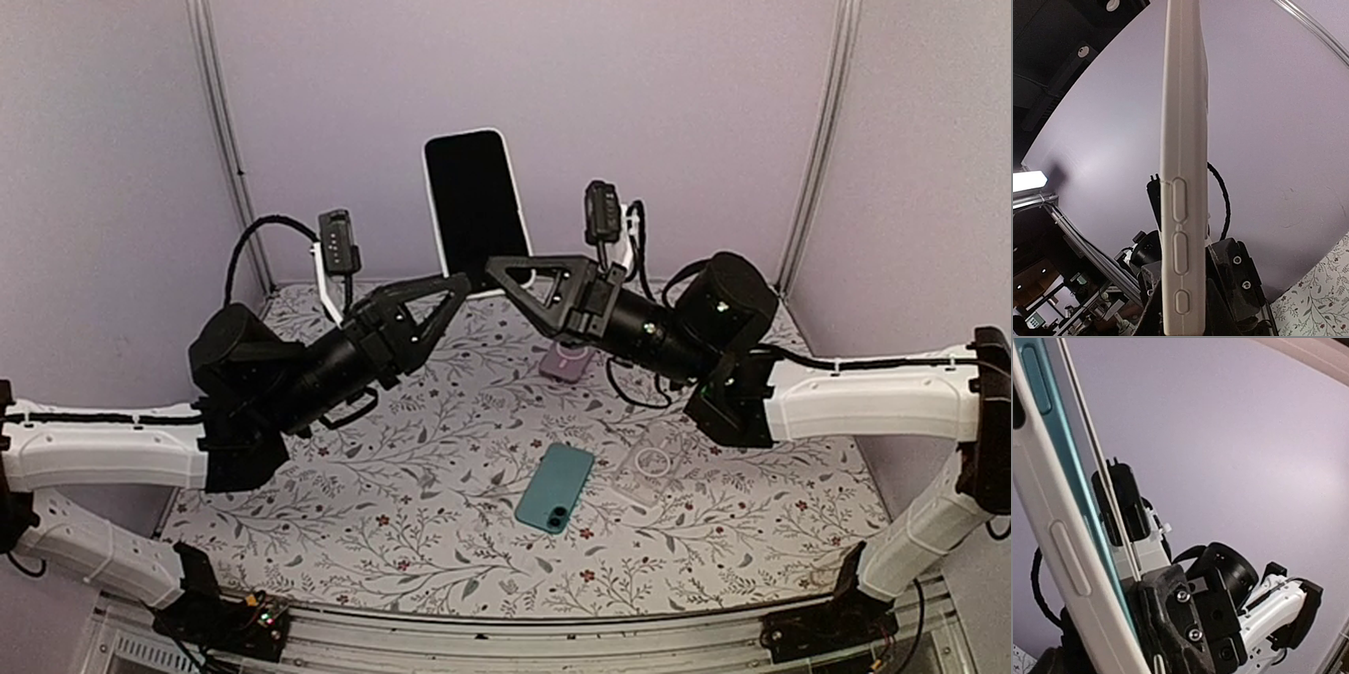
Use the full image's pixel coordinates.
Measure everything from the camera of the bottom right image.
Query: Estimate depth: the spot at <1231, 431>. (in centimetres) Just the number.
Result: 76.7
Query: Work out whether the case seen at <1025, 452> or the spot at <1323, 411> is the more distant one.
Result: spot at <1323, 411>
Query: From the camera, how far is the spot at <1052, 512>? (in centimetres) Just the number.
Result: 8.2
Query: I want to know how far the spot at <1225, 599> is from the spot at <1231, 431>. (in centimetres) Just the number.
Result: 61.6
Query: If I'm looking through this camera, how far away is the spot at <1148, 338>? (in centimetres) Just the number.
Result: 79.2
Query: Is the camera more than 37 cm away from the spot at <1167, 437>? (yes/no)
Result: yes
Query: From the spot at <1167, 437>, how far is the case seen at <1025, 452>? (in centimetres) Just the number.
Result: 70.7
